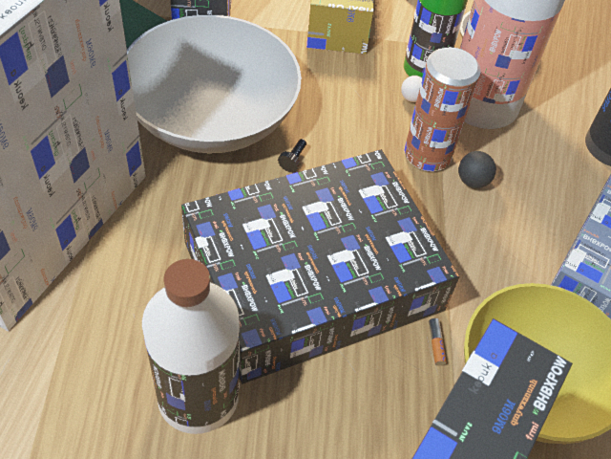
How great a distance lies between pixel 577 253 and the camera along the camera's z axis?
706mm

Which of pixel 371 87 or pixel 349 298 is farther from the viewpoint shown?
pixel 371 87

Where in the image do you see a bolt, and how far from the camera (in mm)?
(291,157), 808 mm

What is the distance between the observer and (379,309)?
674mm

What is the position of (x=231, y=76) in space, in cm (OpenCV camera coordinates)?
(-8.4, -17.4, 88.8)

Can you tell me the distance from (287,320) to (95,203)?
0.738 ft

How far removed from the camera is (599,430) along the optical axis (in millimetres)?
625

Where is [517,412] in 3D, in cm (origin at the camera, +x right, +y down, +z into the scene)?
(12.8, 11.0, 46.4)

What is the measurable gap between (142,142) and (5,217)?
0.791 feet

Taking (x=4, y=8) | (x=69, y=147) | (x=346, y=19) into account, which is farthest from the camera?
(x=346, y=19)

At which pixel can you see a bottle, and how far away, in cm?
(193, 349), 54.3 cm

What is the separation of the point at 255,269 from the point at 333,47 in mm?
371

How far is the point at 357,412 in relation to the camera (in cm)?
67.3

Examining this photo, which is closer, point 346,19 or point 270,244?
point 270,244

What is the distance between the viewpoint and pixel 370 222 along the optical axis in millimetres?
716

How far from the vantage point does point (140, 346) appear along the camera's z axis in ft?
2.29

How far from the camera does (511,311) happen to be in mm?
713

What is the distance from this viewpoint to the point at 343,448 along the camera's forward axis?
0.65 metres

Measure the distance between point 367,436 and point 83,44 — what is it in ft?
1.29
